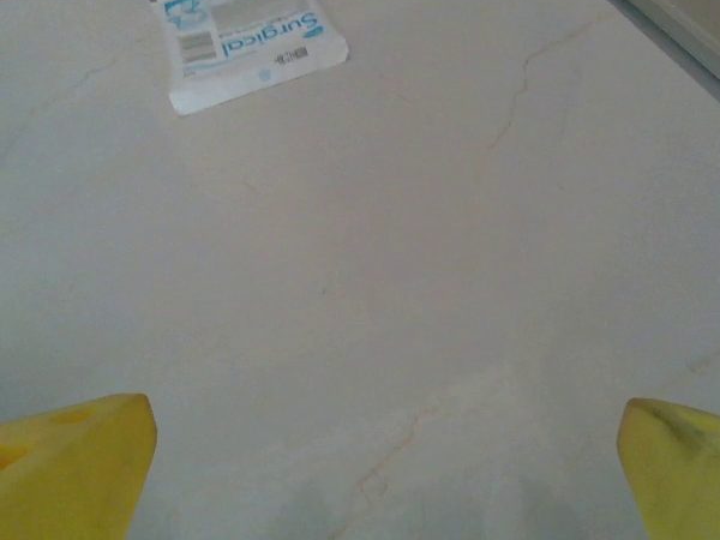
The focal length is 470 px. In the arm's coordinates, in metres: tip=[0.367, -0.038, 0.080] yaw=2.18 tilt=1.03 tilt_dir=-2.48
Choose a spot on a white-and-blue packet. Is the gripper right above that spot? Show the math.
White-and-blue packet: at (253, 36)
Where the gripper would land: (405, 467)
Gap right in the image ≈ -0.084 m
Gap up in the image ≈ 0.229 m
Image right, in the arm's axes = (cos(yaw), sin(yaw)) = (cos(2.18), sin(2.18)) = (-0.572, 0.820)
Image up, in the arm's axes = (-sin(yaw), cos(yaw)) = (-0.820, -0.572)
Move = gap right * image right + gap up * image up = -0.084 * (-0.572, 0.820) + 0.229 * (-0.820, -0.572) = (-0.140, -0.200) m
New position = tip + move = (0.367, -0.038) + (-0.140, -0.200) = (0.227, -0.238) m
Distance to move = sqrt((-0.140)^2 + (-0.200)^2) = 0.244 m
Lined up (within 0.02 m)? 0.244 >= 0.02, so no
